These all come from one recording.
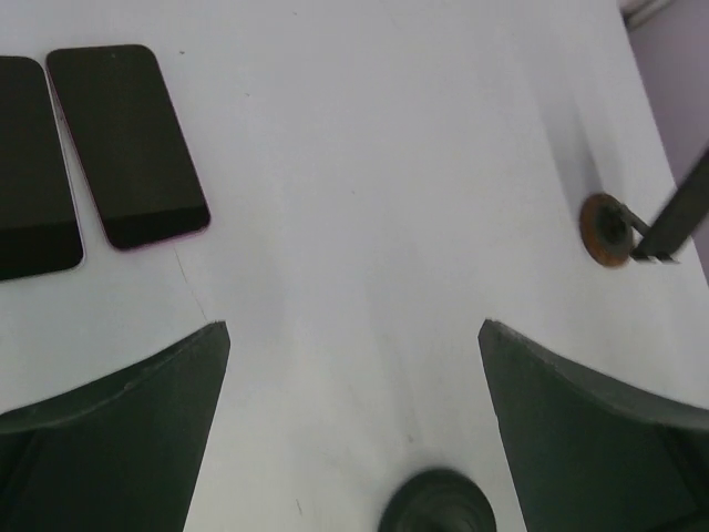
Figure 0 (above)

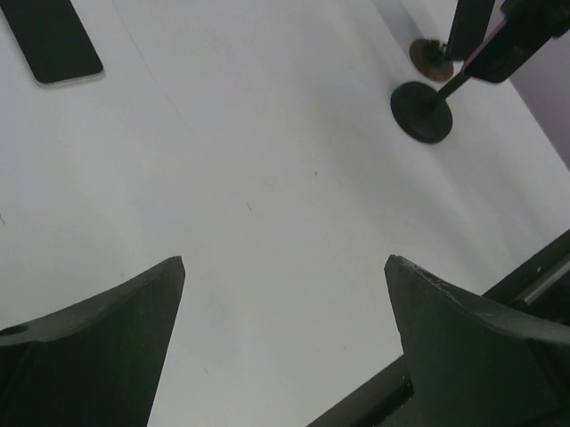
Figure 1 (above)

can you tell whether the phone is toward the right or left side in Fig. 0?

left

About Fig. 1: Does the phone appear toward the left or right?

left

